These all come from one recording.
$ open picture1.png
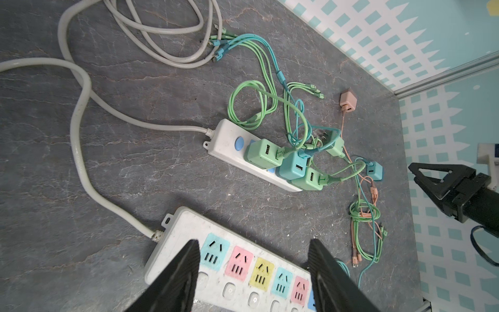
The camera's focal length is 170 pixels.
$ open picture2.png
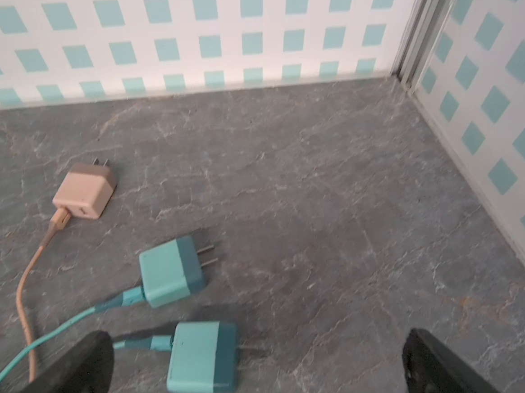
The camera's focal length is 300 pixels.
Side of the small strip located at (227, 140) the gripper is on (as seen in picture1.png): right
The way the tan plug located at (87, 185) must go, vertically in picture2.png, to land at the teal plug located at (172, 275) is down.
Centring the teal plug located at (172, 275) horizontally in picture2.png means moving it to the right.
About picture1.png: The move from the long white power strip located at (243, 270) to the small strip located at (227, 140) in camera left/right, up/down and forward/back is 25 mm left, 166 mm up and 17 mm forward.
